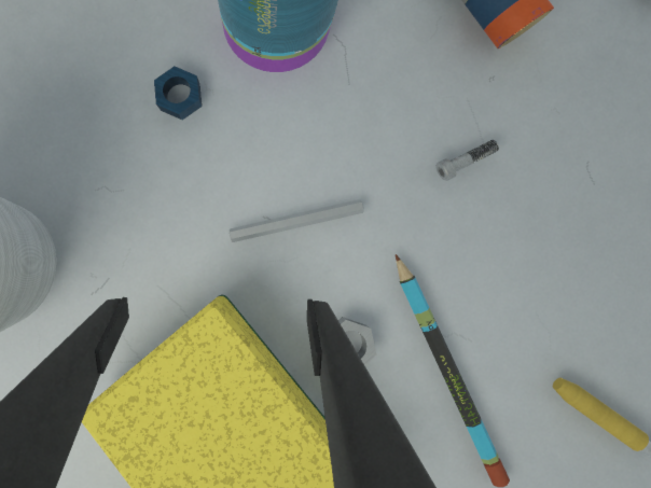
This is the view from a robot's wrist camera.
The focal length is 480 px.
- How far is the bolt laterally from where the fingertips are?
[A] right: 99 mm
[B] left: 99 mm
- [A]
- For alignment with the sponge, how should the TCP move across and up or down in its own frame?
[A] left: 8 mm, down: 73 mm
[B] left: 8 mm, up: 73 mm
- [A]
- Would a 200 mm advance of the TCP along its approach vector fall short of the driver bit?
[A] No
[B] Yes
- [A]
